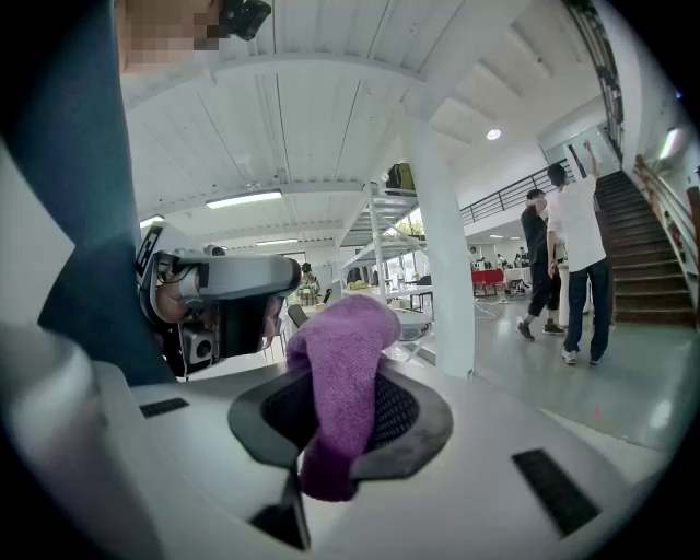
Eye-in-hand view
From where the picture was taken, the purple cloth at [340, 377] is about 0.08 m away.
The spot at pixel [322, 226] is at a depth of 4.38 m.
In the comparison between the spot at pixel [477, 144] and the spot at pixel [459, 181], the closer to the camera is the spot at pixel [477, 144].
